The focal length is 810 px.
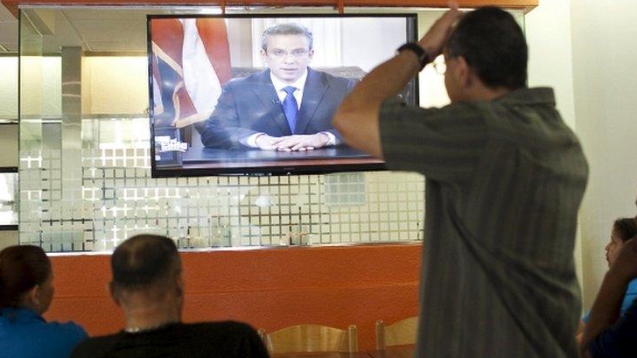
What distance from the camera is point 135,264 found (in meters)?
1.96

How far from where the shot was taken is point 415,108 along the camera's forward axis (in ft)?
4.72

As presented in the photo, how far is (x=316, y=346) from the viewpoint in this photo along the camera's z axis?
358cm

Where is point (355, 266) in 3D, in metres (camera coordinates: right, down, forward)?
(0.22, 0.51, 4.68)

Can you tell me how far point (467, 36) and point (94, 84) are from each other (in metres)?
4.24

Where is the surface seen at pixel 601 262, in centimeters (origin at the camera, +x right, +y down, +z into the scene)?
(168, 49, 474)

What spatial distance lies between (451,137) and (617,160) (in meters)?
3.33

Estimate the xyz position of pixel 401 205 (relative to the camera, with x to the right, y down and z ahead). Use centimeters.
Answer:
(50, 16, 487)

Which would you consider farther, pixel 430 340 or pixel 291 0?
pixel 291 0

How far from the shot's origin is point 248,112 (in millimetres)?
4676

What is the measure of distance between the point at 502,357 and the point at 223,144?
342 centimetres

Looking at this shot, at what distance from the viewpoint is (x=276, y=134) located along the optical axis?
468 centimetres

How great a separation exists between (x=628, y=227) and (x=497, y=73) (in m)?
2.01

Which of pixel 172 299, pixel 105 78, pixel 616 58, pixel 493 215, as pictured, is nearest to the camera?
pixel 493 215

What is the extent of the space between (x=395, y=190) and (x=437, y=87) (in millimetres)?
696

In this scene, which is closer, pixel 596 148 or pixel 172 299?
pixel 172 299

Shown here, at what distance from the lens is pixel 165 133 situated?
183 inches

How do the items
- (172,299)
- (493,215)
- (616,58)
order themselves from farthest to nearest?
(616,58), (172,299), (493,215)

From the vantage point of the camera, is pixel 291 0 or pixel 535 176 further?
pixel 291 0

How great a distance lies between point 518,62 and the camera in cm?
151

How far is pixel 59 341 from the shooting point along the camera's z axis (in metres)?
2.31

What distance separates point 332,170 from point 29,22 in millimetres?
1983

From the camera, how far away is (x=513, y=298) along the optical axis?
1.39m
